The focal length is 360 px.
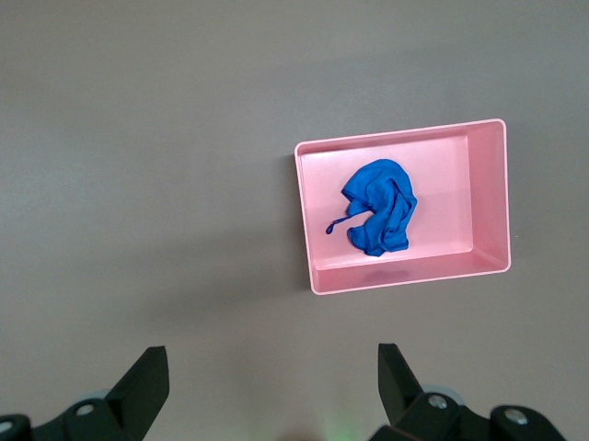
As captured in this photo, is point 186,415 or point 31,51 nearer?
point 31,51

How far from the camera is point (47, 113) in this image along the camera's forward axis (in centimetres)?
62.4

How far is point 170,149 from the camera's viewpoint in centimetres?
63.5

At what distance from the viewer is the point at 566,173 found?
646 mm

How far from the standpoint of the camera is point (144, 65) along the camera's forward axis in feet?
2.011

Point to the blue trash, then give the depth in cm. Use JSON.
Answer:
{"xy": [379, 207], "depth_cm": 62.0}

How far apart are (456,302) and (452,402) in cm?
64.5

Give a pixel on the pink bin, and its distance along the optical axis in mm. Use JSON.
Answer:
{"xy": [405, 275], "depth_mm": 609}

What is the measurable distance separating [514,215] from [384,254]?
0.831 feet

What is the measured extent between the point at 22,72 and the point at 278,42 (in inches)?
17.61

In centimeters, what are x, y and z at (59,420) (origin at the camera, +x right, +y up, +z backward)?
(-6.8, -5.7, -10.2)

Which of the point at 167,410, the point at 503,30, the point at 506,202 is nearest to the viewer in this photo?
the point at 506,202

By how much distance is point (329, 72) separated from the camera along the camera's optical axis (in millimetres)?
617

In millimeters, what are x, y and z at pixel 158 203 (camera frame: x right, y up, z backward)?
(-252, 34, -649)

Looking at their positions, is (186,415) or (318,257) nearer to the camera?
(318,257)

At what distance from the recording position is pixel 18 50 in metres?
0.608

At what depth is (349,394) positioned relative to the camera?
2.331 feet

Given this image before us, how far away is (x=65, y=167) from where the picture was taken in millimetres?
638

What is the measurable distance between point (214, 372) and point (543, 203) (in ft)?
2.311
